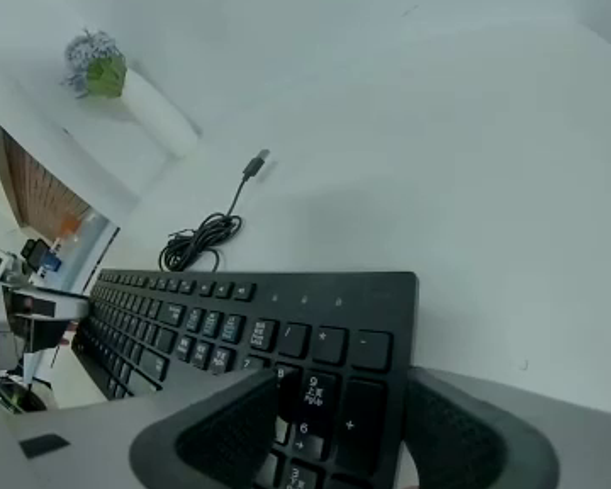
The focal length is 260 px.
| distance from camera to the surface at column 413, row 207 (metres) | 0.14 |
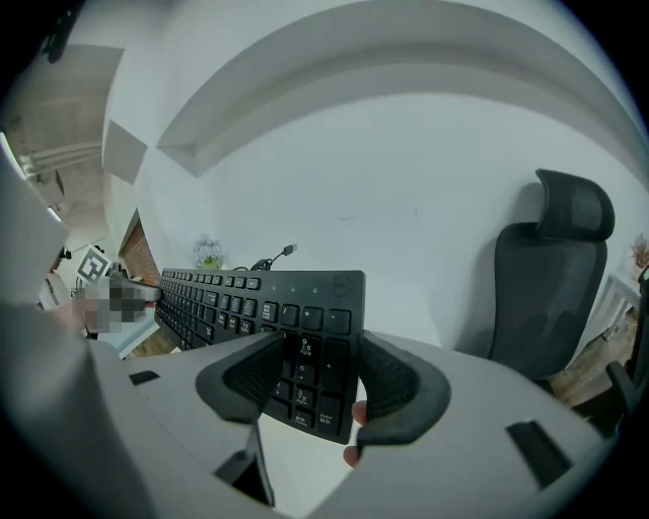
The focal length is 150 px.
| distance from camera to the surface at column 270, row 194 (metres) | 0.43 |
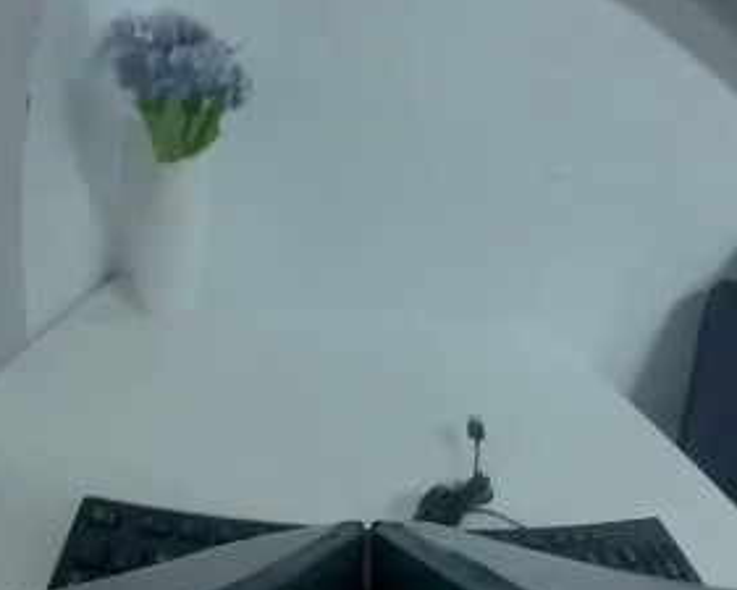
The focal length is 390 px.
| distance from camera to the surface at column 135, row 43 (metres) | 0.30 |
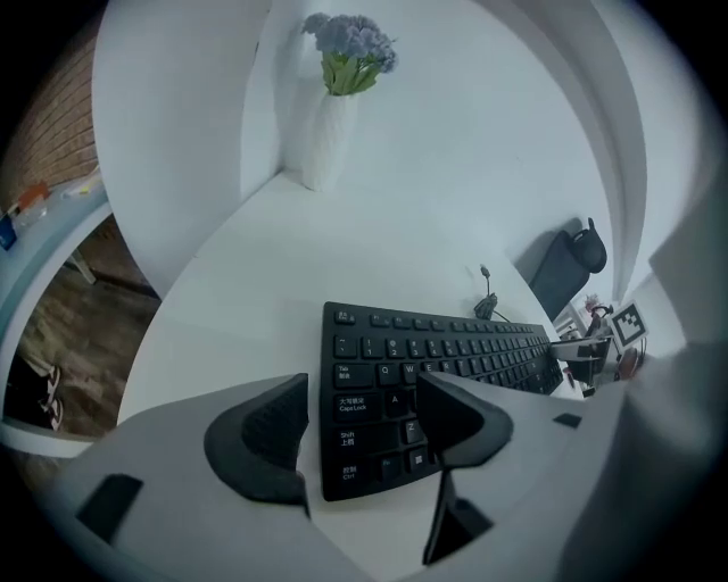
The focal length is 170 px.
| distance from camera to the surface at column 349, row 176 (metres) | 0.37 |
